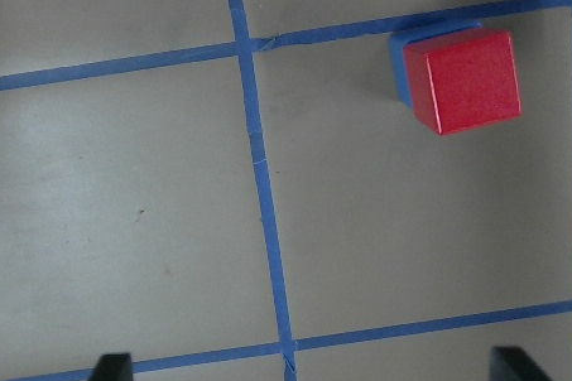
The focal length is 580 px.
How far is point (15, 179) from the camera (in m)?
0.431
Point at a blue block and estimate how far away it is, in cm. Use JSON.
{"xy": [400, 38], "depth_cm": 38.0}
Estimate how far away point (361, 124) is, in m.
0.427
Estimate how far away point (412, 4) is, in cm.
40.8
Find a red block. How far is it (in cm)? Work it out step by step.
Location: (461, 72)
Edge pixels: (454, 33), (473, 127)
Span in pixels = √((473 − 454)² + (127 − 33)²) = 96 px
Actual span ≈ 5.6 cm
Distance from the camera = focal length × actual span / span in pixels = 580 × 5.6 / 96 = 33.8 cm
